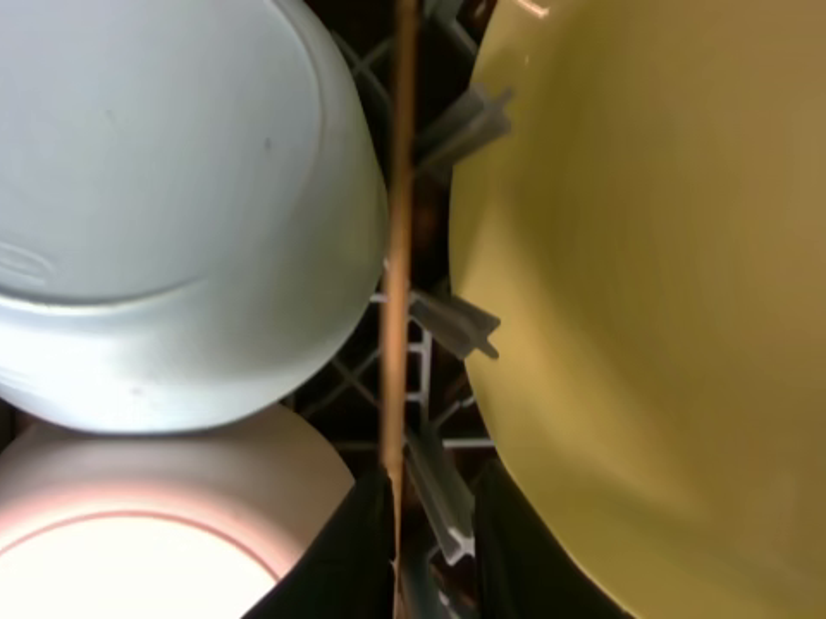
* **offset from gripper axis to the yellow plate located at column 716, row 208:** Right: 10.2 cm, then up: 2.2 cm.
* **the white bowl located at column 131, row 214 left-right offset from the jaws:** Left: 5.4 cm.
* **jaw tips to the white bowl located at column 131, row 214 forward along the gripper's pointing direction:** 2.8 cm.
